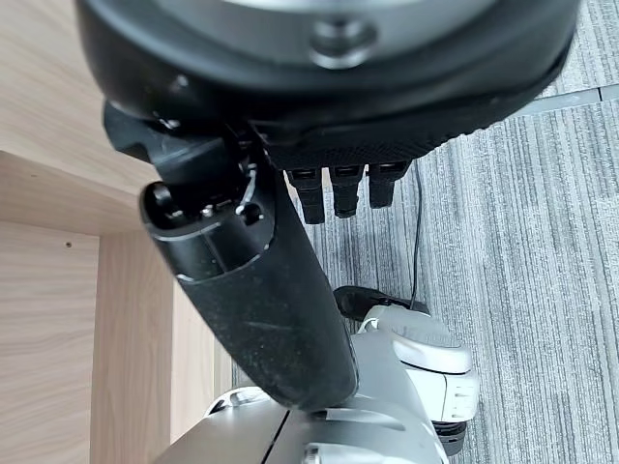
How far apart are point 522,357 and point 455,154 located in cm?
40.4

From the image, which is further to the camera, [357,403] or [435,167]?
[435,167]

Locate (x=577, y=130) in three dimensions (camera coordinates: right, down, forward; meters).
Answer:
(0.491, -0.206, 0.528)

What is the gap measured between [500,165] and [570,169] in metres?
0.112

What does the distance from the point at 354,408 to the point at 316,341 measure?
0.076m

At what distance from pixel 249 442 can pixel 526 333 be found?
593 millimetres

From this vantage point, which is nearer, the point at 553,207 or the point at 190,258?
the point at 190,258

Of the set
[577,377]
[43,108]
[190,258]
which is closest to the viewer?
[190,258]

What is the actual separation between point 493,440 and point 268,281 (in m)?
0.675

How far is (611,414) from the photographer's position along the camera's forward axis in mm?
481

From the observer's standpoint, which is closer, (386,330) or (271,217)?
(271,217)

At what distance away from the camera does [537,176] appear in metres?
0.549

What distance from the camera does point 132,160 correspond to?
0.350m

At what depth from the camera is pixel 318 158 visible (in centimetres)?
6.9

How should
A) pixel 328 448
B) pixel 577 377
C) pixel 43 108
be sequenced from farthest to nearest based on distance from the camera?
pixel 577 377
pixel 43 108
pixel 328 448

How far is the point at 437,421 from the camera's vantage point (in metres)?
0.267

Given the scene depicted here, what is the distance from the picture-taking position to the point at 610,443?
47.7 centimetres

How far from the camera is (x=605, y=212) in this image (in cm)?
51.0

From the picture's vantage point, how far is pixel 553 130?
54.3cm

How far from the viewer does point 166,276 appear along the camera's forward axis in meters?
0.604

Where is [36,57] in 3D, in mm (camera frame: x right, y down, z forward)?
(-206, -141, 217)

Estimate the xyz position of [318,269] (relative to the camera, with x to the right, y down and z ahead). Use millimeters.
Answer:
(3, 8, 92)

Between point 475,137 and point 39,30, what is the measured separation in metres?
0.652
